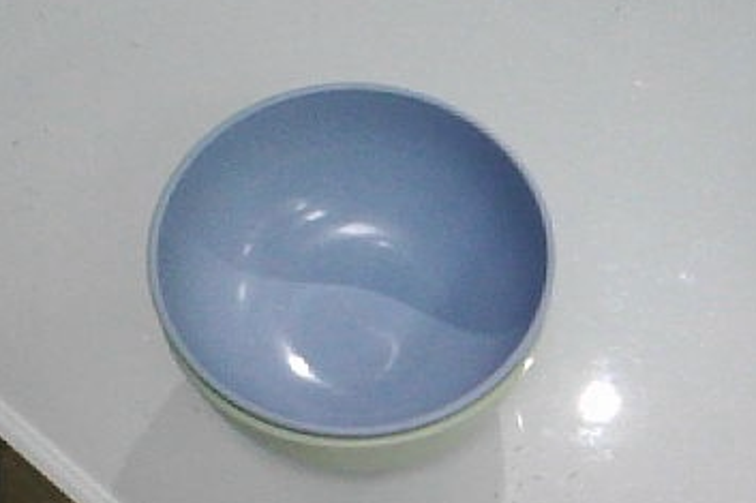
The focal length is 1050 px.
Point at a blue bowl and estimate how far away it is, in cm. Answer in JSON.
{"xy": [354, 242], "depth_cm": 41.1}
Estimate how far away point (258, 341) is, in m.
0.396
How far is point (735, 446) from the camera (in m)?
0.400
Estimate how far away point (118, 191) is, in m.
0.459
